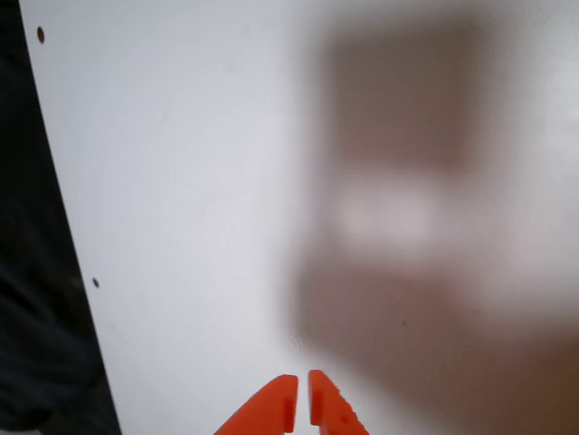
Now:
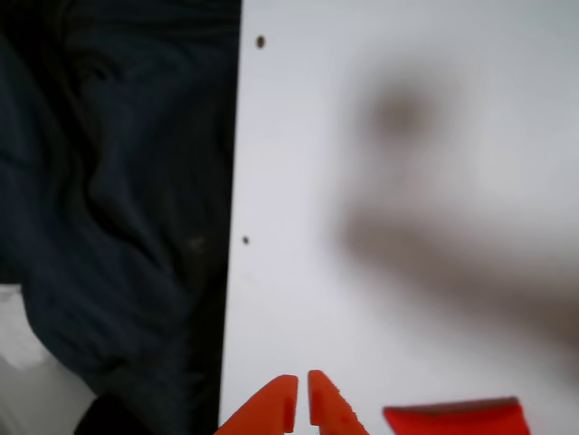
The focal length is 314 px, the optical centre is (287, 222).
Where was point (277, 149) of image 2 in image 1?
[89, 168]
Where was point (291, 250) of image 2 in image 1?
[139, 296]
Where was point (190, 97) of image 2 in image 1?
[24, 111]
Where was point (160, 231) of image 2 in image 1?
[29, 274]
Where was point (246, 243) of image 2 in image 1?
[97, 286]
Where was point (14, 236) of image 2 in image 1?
out of view
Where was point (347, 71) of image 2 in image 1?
[125, 55]
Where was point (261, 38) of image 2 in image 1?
[40, 31]
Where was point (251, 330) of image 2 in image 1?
[131, 389]
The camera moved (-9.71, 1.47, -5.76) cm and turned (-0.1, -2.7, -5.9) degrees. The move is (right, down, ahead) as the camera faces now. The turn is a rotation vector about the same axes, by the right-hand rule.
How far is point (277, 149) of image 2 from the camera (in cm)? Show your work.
Same point in image 1: (89, 168)
Lens distortion: small
Without the rotation = (89, 168) rotated by (0.1, 2.7, 5.9) degrees = (115, 150)
Parallax in x = 115 - 277 = -162 px
Pixels from centre = 115 - 287 = -172 px
Depth = (focal length * move right - pixels from centre * move ahead) / parallax = (314 * (-9.71) - (-172) * (-5.76)) / (-162) = (-3048.94 - 990.72) / (-162) = -4039.66 / (-162) = 24.9 cm
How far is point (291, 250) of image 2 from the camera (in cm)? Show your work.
Same point in image 1: (139, 296)
Lens distortion: small
Without the rotation = (139, 296) rotated by (0.1, 2.7, 5.9) degrees = (150, 279)
Parallax in x = 150 - 291 = -141 px
Pixels from centre = 150 - 287 = -137 px
Depth = (focal length * move right - pixels from centre * move ahead) / parallax = (314 * (-9.71) - (-137) * (-5.76)) / (-141) = (-3048.94 - 789.12) / (-141) = -3838.06 / (-141) = 27.2 cm
